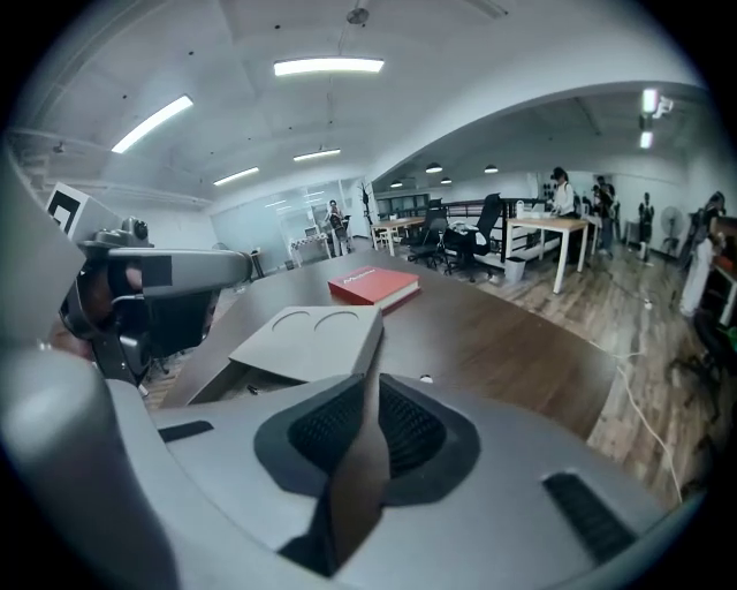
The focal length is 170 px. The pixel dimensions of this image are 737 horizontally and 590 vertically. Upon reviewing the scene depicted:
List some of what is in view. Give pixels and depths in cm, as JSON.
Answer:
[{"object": "box", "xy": [312, 334], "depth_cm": 27.6}]

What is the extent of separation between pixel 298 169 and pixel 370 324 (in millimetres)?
5880

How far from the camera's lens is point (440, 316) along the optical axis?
337mm

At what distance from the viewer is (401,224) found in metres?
3.036

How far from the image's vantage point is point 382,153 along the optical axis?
382.9 cm

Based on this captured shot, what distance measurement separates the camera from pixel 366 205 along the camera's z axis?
149.75 inches

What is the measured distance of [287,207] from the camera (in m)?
4.730

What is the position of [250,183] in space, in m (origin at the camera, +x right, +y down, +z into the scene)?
(-3.596, -3.243, 4.105)

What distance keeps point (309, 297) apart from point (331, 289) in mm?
81

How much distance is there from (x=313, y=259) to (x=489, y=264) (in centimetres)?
461.6

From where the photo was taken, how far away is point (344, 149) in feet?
14.322

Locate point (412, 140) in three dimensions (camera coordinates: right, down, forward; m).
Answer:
(0.811, -2.938, 2.685)

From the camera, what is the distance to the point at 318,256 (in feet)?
17.198

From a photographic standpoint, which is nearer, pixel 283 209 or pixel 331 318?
pixel 331 318

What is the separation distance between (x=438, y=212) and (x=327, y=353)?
302.5 cm

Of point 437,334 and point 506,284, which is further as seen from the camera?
point 506,284

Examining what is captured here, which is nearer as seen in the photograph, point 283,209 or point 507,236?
point 507,236

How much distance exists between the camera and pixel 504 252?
198.3 centimetres
